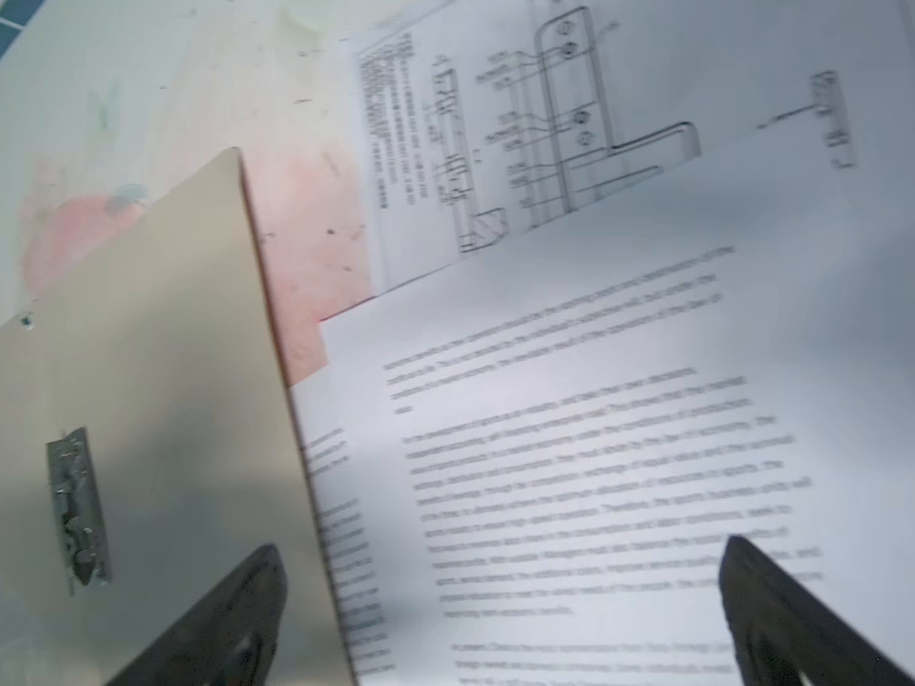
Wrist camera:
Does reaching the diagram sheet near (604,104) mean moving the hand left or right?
Right
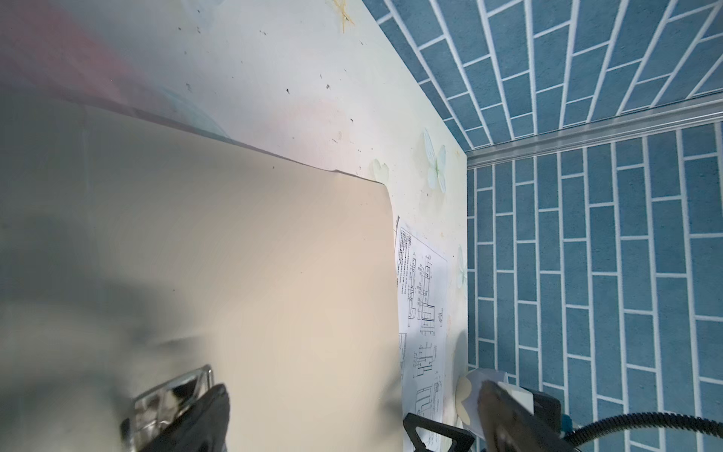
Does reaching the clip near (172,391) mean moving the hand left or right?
Left
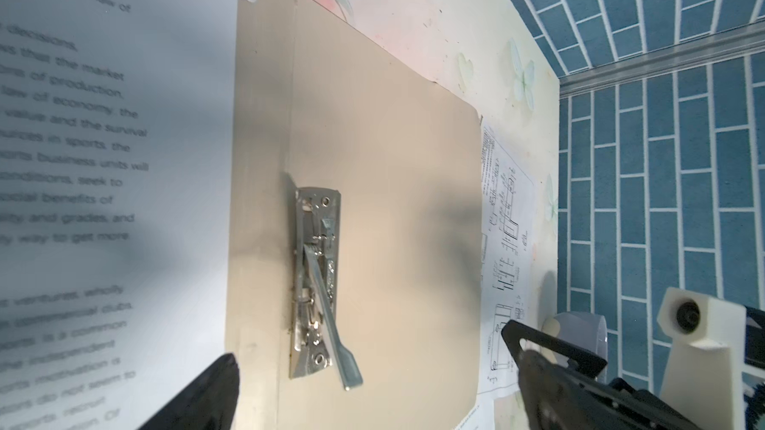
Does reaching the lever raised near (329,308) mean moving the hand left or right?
Left
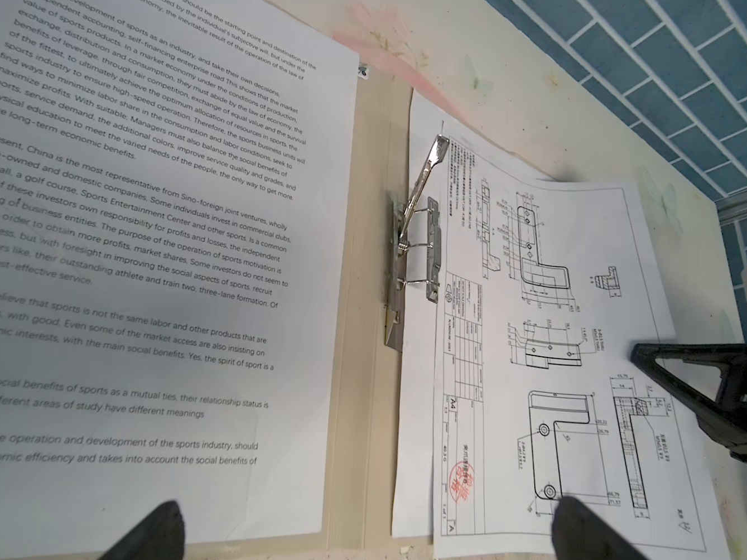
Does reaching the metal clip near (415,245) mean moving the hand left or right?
Right
